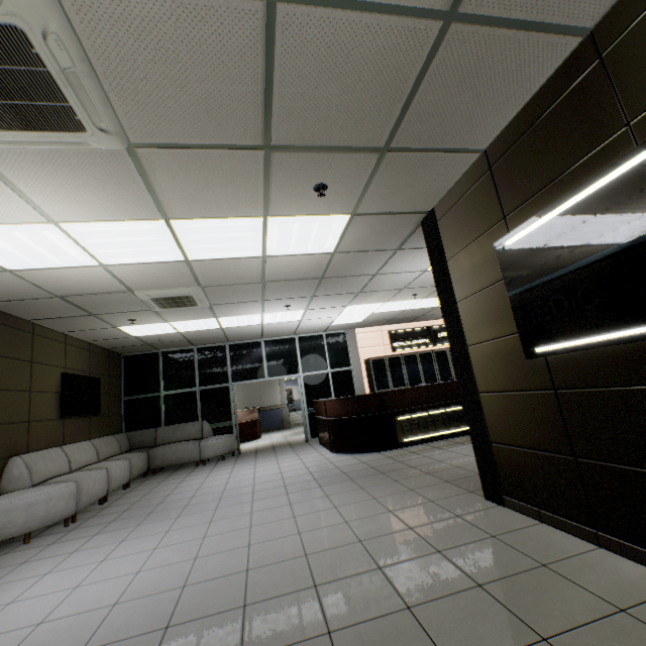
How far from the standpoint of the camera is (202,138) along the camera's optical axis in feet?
7.83

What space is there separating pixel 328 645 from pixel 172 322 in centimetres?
638

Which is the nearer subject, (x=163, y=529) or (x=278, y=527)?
(x=278, y=527)

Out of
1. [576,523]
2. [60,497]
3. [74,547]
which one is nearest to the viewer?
[576,523]

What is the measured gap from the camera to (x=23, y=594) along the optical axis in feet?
9.46

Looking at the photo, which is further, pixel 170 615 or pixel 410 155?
pixel 410 155

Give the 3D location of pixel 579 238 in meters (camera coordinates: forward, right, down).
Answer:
(2.18, 1.73, -0.57)

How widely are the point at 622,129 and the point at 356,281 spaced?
431cm

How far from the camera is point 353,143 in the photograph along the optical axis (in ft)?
8.71

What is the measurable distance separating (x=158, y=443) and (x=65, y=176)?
26.1 ft

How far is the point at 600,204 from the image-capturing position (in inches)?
80.1

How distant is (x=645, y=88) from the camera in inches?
70.8

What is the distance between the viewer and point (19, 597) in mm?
2842

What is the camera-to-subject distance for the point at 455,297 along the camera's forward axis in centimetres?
364

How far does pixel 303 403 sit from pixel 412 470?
214 inches

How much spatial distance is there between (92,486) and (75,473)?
38cm

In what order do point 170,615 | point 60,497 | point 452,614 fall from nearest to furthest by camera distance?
point 452,614 → point 170,615 → point 60,497

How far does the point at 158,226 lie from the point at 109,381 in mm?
6773

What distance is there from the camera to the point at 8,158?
7.58 ft

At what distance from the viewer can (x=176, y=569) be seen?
2910mm

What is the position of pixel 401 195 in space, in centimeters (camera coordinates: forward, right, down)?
(349, 85, -138)

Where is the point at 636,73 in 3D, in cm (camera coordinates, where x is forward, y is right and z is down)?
(183, 178, -142)

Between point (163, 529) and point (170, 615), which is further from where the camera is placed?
point (163, 529)
